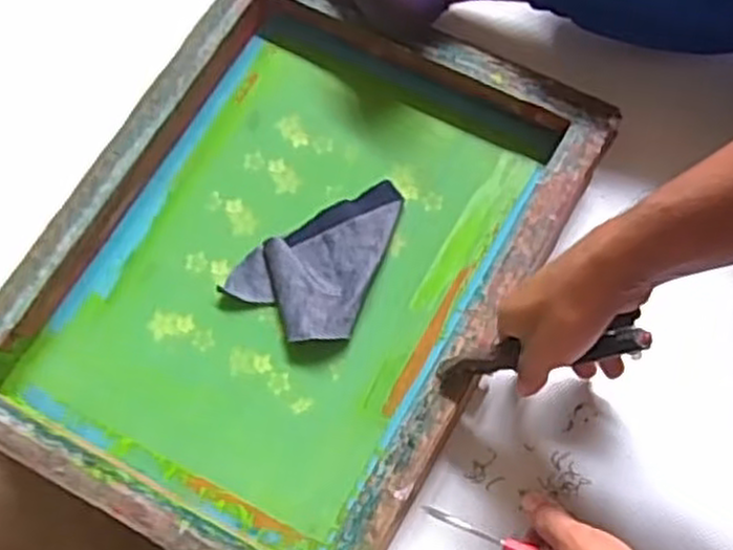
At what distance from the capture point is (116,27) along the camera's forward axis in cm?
85.0

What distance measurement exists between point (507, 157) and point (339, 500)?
1.018 feet

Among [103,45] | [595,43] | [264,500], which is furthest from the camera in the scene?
[103,45]

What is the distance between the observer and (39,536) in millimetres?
713

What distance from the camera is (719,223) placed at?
0.42 meters

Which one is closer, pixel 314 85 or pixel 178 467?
pixel 178 467

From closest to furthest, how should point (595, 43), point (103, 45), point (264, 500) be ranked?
1. point (264, 500)
2. point (595, 43)
3. point (103, 45)

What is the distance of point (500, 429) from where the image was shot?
0.61 metres

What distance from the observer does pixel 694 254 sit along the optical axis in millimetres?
437

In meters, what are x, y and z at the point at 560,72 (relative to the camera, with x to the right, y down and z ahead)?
(0.176, -0.179, 0.723)

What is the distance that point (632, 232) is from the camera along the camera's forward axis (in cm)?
43.9

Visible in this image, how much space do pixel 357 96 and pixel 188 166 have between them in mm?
155

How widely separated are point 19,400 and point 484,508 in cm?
37.4

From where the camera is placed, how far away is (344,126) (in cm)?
71.7

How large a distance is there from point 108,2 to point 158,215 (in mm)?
258

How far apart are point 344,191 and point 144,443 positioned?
0.26 m

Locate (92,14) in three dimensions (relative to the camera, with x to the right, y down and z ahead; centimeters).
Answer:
(-25.3, -24.6, 84.5)

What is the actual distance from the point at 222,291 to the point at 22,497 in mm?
250

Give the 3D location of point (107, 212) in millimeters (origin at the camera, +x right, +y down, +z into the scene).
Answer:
(-204, -49, 704)

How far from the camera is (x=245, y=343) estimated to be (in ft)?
2.17

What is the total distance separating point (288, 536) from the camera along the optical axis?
606 mm

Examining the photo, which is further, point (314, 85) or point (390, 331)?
point (314, 85)
